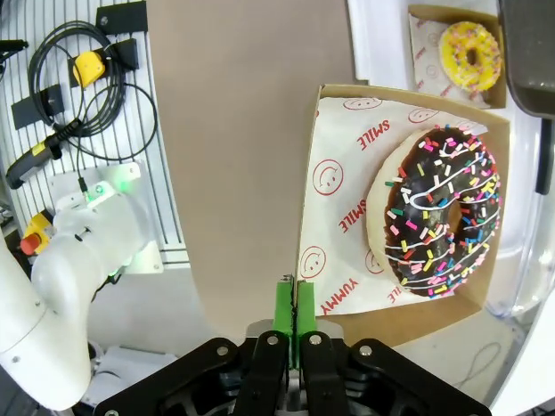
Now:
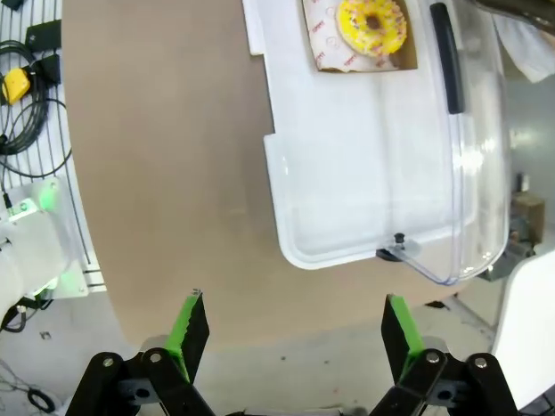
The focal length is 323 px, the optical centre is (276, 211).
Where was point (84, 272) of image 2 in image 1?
[160, 251]
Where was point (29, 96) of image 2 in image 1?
[104, 80]
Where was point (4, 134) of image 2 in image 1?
[77, 117]
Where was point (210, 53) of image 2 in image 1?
[314, 70]
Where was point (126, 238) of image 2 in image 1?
[218, 237]
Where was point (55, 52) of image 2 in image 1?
[131, 36]
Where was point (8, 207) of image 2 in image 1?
[84, 190]
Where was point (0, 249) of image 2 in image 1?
[81, 240]
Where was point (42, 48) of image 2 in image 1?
[116, 31]
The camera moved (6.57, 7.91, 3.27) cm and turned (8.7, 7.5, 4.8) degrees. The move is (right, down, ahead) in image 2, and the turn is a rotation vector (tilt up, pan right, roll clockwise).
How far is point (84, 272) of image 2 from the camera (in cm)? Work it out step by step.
Match in image 1: (160, 251)
Lens distortion: too large to triangulate
Estimated depth: about 54.8 cm
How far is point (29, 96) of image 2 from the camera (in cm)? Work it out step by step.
Match in image 1: (104, 80)
Lens distortion: too large to triangulate
Estimated depth: about 44.9 cm
